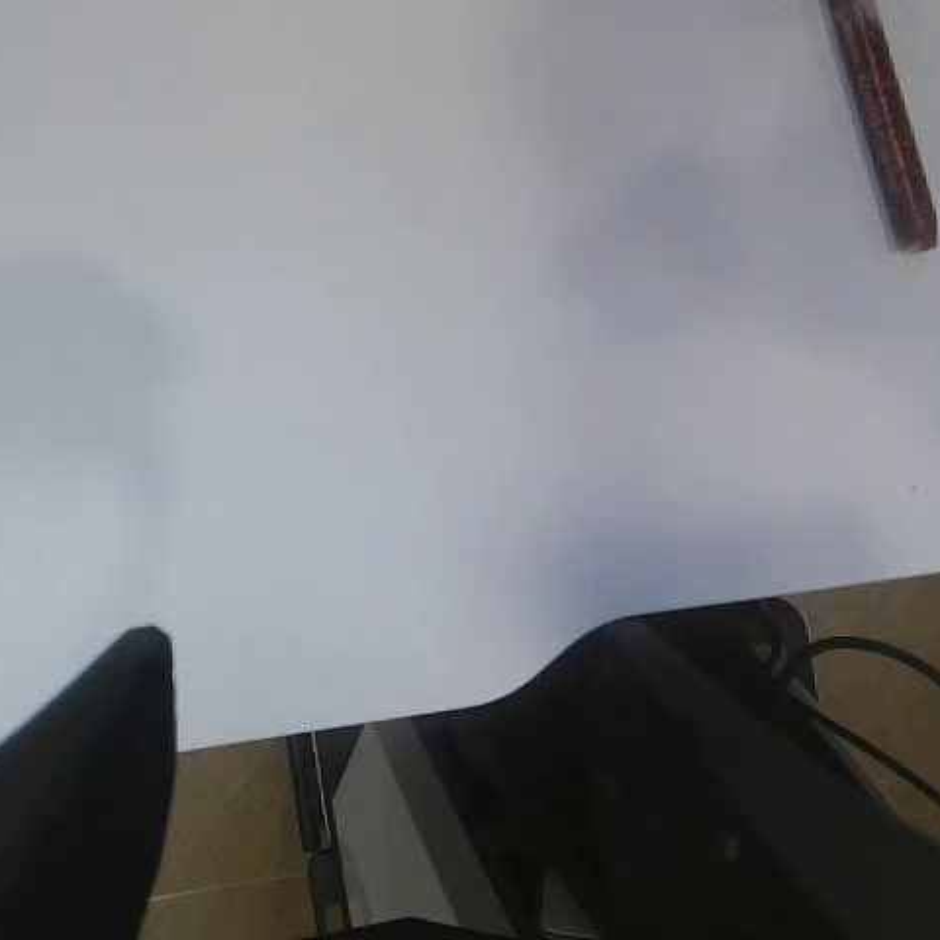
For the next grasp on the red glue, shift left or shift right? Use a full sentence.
In the photo, the red glue is found to the right of the gripper.
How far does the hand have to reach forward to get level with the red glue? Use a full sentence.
For the fingertips to be even with the red glue, the arm must advance 11.0 inches.
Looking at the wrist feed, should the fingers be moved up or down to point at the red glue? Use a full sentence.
The gripper, to aim squarely at the red glue, must move in the image up.
